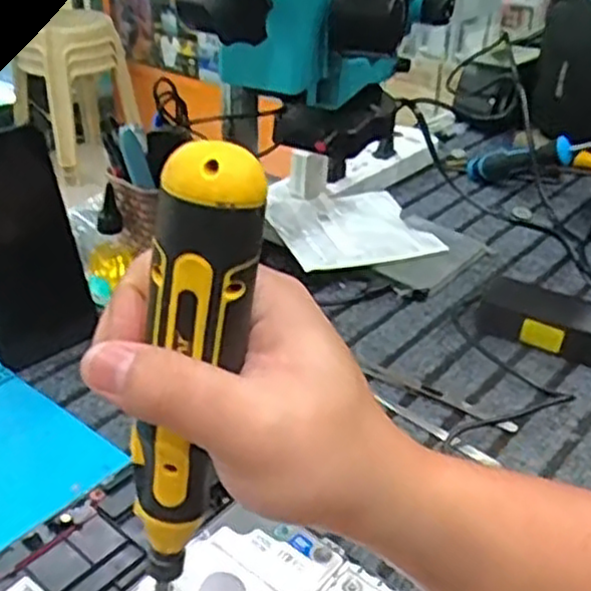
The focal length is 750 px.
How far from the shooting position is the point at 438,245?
690mm

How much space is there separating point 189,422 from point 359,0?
33.0 centimetres

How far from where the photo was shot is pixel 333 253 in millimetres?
667

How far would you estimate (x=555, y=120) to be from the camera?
929mm

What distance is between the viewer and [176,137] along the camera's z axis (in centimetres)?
60.3

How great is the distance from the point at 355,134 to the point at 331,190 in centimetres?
17.1

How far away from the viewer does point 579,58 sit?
0.860 meters

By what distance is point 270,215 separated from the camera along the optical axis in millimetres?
696

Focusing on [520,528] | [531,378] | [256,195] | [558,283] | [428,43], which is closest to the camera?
[256,195]

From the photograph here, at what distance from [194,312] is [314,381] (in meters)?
0.050

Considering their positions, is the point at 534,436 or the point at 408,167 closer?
the point at 534,436

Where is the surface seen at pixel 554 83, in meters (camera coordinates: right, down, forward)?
(0.311, -0.254, 0.912)

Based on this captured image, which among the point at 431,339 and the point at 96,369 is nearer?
the point at 96,369

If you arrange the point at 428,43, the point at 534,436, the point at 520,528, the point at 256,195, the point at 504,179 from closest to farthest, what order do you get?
the point at 256,195
the point at 520,528
the point at 534,436
the point at 504,179
the point at 428,43

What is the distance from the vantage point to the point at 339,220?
720 mm

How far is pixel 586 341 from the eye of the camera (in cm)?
56.4

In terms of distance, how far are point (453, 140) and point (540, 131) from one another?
4.80 inches

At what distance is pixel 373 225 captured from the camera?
2.354ft

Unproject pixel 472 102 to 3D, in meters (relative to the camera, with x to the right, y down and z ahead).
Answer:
(0.239, -0.260, 1.023)

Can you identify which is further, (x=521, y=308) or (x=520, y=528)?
(x=521, y=308)

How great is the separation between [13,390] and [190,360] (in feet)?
1.060

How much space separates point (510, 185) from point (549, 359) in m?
0.326

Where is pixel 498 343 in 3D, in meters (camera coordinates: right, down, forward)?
(0.158, 0.038, 0.587)
